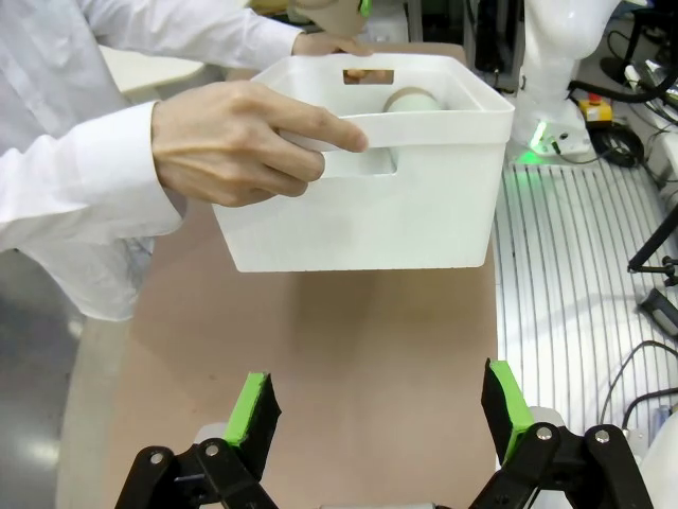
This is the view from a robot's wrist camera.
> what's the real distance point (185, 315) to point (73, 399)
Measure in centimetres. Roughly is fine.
144 cm.
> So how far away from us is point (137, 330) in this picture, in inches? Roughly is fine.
23 in.
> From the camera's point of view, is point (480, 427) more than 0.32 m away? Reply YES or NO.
YES.
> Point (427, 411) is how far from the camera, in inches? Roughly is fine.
19 in.
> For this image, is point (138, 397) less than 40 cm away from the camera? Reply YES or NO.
NO.
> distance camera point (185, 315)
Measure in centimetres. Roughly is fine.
60 cm.
